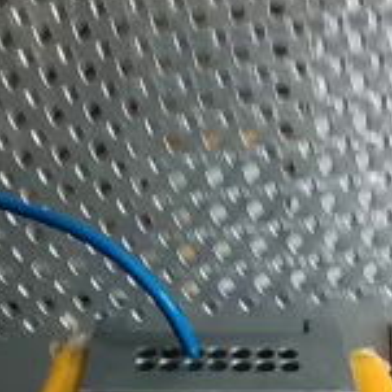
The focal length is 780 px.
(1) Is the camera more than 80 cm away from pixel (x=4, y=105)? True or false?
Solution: false
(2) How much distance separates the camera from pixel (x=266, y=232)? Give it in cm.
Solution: roughly 42.1 cm
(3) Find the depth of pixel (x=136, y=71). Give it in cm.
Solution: roughly 41.2 cm
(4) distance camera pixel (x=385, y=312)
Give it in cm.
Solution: roughly 42.4 cm
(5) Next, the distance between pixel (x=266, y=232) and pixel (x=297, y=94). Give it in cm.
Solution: roughly 7.4 cm
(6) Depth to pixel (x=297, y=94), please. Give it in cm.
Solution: roughly 41.2 cm
